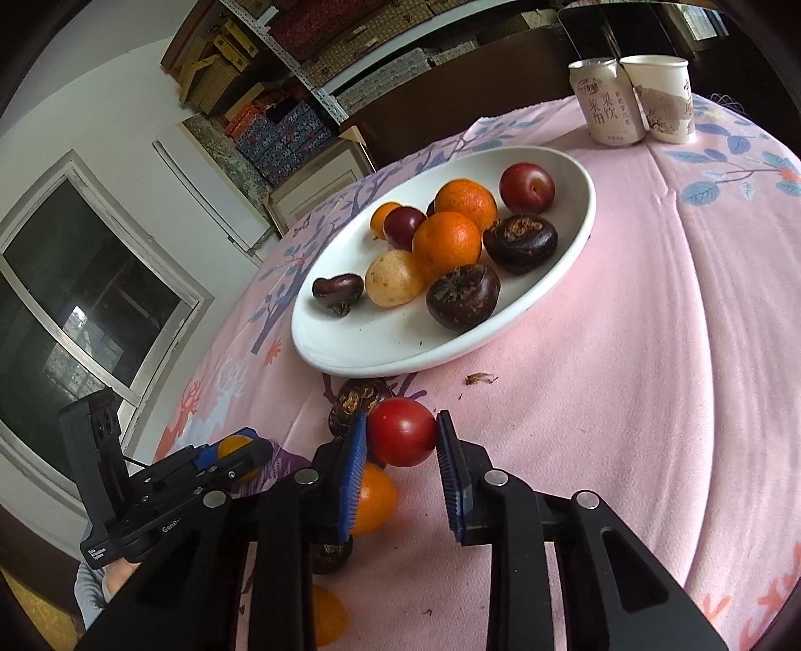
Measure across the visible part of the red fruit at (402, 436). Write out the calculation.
True size ≈ 2.9 cm
Opposite edges: (402, 396), (402, 467)
Size in pixels = 467 - 396 = 71 px
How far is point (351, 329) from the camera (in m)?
0.236
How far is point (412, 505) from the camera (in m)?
0.133
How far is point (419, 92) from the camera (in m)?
0.817
